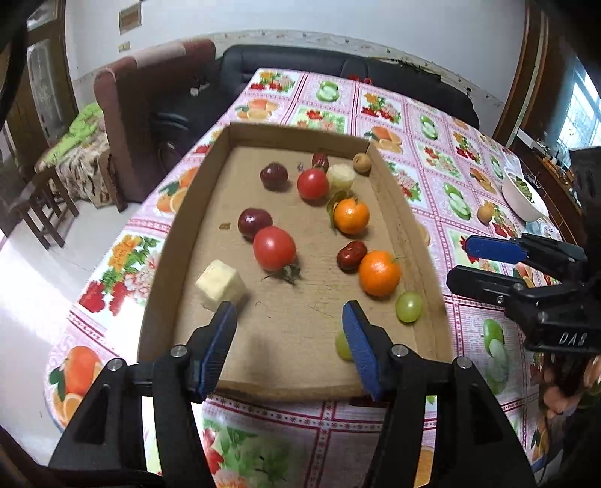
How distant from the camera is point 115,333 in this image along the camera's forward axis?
134mm

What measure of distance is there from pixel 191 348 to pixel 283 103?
45.6 centimetres

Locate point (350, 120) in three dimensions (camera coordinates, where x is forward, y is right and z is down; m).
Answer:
(0.388, 0.118, -0.242)

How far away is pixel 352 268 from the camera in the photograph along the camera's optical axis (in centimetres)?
18.4

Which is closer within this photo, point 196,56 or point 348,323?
point 348,323

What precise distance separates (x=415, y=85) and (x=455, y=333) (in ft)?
5.098

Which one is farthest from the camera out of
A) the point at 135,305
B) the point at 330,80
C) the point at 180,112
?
the point at 180,112

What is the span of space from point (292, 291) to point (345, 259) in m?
0.049

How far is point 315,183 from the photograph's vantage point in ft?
0.721

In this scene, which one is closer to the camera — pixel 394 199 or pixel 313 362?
pixel 313 362

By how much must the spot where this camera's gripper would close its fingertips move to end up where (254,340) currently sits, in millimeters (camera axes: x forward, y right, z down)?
(20, -23, 31)

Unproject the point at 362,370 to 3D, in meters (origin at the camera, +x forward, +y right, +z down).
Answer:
(0.078, 0.029, 0.049)

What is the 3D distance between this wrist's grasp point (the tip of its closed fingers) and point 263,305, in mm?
41

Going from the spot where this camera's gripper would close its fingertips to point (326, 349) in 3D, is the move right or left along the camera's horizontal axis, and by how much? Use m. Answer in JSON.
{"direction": "right", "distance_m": 0.027}

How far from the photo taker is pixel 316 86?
419 mm

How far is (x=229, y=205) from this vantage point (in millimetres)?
227

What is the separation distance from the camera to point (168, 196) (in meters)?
0.232

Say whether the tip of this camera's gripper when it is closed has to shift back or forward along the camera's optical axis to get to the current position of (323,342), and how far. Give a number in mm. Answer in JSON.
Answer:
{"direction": "forward", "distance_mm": 23}

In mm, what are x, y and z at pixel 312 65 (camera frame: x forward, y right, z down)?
(1103, 148, -1113)

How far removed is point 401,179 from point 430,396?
0.284 m

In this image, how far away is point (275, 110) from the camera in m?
0.382

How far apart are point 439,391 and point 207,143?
0.374m

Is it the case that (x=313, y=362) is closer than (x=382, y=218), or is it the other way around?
(x=313, y=362)

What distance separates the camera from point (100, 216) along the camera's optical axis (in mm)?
1204

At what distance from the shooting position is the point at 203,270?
180 millimetres

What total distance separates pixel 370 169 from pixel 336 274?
6.87 inches

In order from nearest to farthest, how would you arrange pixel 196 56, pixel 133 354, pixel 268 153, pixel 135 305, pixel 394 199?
pixel 133 354
pixel 135 305
pixel 394 199
pixel 268 153
pixel 196 56
